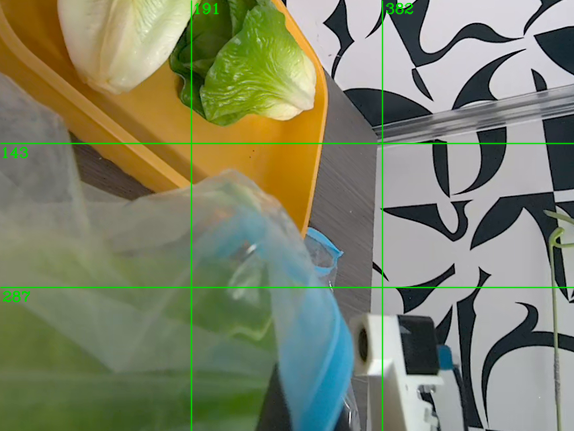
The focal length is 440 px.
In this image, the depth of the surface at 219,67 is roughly 37.4 cm.
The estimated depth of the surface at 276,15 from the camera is 40.4 cm.
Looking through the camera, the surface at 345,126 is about 77.8 cm away.
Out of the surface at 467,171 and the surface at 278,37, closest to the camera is the surface at 278,37.
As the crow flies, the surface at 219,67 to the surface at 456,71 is 50.5 cm.
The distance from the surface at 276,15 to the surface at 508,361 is 57.6 cm.
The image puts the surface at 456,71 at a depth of 72.4 cm.
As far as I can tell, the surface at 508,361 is 68.7 cm from the camera.
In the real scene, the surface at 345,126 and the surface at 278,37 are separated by 38.5 cm, point to point.
